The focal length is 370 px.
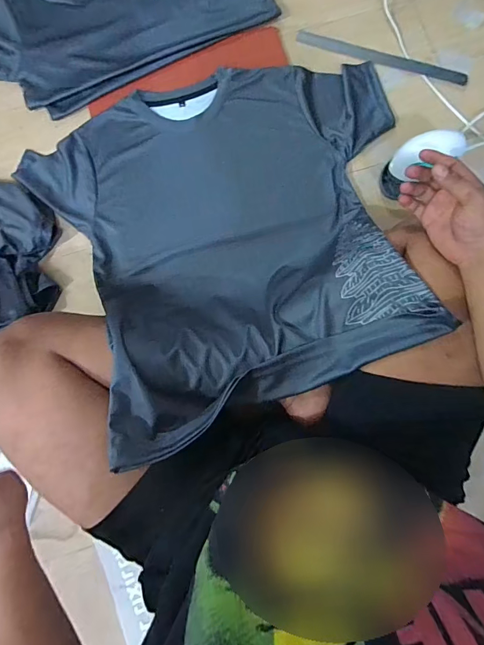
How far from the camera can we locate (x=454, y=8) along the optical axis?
2.027ft

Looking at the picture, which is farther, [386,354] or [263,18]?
[263,18]

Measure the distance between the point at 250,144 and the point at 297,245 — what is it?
0.672 feet

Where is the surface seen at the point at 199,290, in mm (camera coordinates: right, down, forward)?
(-73, -62, 633)

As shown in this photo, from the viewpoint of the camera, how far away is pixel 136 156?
0.62 metres

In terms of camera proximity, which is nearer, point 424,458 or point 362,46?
point 424,458

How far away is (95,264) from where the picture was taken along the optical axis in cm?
61.4

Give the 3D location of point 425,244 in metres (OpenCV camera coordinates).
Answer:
(0.241, -0.110, 0.491)

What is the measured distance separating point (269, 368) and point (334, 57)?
1.890ft

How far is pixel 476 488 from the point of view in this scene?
66.8 cm

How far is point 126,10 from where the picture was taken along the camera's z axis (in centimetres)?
62.3

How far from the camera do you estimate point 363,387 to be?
0.55 meters

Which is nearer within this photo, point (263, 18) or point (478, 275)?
point (478, 275)

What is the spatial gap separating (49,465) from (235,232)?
435 mm

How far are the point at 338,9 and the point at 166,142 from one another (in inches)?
16.76

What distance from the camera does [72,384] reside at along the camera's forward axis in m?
0.43

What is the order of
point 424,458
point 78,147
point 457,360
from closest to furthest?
point 457,360
point 424,458
point 78,147

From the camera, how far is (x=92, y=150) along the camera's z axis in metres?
0.62

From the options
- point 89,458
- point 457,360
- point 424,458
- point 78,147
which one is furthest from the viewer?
point 78,147

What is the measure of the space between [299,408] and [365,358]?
4.56 inches

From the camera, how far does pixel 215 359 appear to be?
0.51m

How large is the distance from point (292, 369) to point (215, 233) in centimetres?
28.6

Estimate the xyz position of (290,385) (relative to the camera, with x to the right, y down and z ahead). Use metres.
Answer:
(0.062, 0.073, 0.516)
